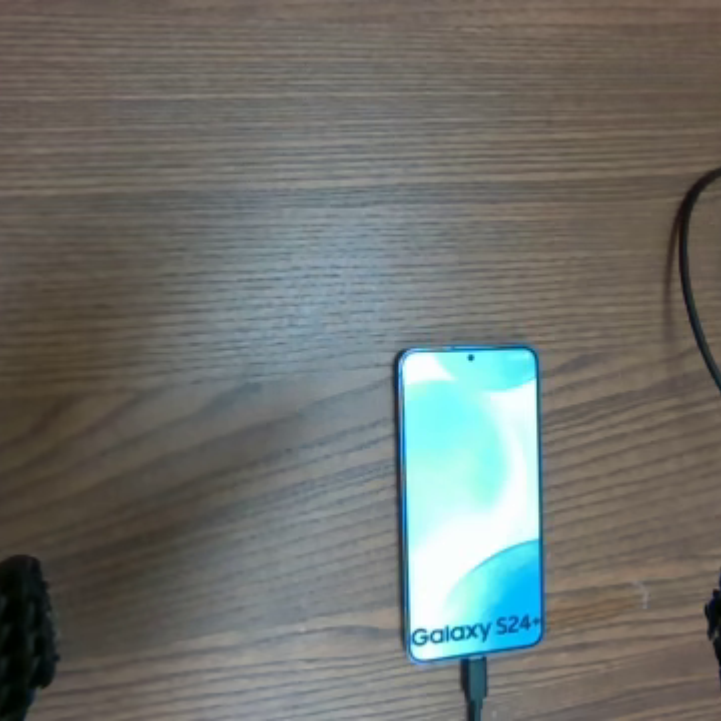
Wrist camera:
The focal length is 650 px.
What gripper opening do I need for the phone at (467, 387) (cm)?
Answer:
7.4 centimeters, roughly.
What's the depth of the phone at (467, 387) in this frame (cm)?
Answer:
That's 32.8 centimeters.
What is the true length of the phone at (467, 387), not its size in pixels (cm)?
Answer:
Around 15.6 centimeters, longest side.
